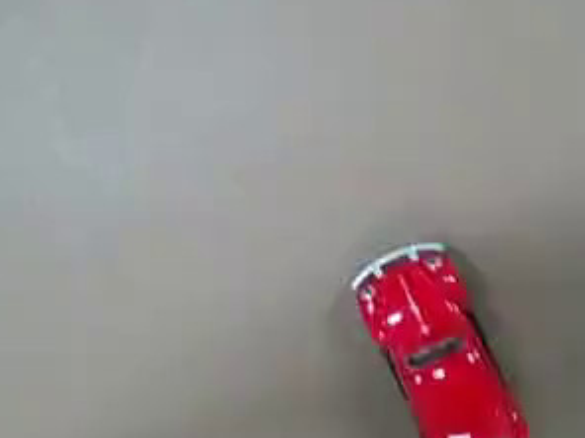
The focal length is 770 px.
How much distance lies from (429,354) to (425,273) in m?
0.035

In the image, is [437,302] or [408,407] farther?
[408,407]

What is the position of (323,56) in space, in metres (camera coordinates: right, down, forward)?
(0.014, -0.070, 0.340)

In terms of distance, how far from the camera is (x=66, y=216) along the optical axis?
35.6 centimetres

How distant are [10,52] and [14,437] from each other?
178 millimetres

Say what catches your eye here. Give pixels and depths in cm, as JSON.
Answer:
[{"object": "car", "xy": [443, 367], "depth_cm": 31.1}]

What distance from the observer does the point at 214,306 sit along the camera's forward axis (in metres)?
0.353

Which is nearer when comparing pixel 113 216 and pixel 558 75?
pixel 558 75

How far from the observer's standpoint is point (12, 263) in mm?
360

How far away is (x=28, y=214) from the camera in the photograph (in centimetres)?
35.8

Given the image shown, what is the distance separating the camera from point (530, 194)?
336mm

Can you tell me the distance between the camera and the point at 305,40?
34.0 centimetres

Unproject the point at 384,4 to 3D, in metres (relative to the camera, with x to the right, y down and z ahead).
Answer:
(0.040, -0.091, 0.336)

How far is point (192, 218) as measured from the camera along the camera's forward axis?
35.1cm

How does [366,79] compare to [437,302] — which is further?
[366,79]

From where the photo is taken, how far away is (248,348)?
353mm

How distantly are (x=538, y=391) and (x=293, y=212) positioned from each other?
140 millimetres

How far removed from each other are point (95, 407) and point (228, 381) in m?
0.065
